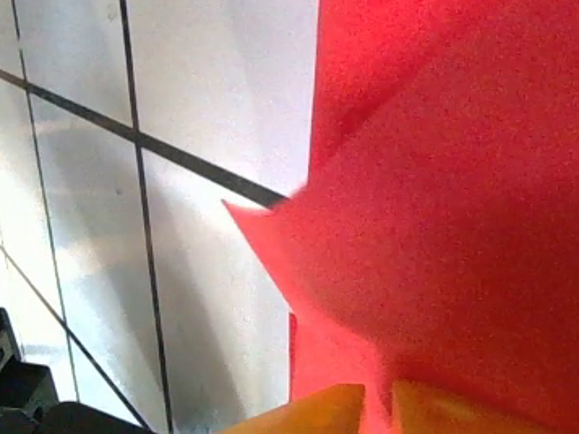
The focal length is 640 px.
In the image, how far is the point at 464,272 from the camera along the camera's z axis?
0.245 ft

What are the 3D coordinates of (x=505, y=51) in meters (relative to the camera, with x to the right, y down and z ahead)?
(0.022, -0.017, 0.061)

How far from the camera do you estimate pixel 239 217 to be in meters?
0.128

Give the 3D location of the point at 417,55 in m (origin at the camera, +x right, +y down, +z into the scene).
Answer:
(0.015, -0.019, 0.074)

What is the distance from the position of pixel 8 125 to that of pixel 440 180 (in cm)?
25.0

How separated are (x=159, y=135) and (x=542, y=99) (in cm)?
10.8

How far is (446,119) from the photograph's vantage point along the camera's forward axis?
7.0 cm

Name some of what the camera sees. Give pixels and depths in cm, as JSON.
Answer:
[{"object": "paper plane", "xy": [578, 107], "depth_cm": 5.7}]

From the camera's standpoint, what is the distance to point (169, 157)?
150 millimetres

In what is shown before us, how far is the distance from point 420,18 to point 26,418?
0.128 m

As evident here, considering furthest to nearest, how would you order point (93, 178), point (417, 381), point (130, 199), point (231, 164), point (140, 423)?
point (140, 423)
point (93, 178)
point (130, 199)
point (231, 164)
point (417, 381)

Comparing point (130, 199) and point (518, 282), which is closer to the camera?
point (518, 282)

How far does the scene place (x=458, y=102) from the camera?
0.222 ft

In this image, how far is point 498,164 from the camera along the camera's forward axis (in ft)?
0.217

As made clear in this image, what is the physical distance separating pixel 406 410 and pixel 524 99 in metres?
0.041

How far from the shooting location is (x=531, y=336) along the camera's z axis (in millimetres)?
71

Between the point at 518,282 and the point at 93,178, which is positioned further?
the point at 93,178

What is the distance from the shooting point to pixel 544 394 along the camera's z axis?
0.073 meters
